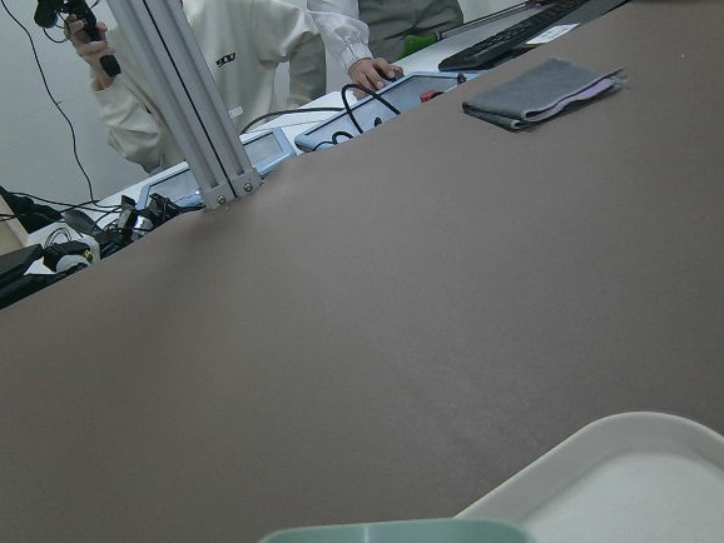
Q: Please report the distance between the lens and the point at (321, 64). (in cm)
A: 169.9
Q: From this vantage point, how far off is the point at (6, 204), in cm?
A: 117.5
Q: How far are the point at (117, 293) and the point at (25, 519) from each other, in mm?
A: 255
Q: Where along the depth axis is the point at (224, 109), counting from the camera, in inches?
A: 24.2
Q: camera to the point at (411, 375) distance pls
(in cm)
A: 32.6
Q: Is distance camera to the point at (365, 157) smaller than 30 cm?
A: No.
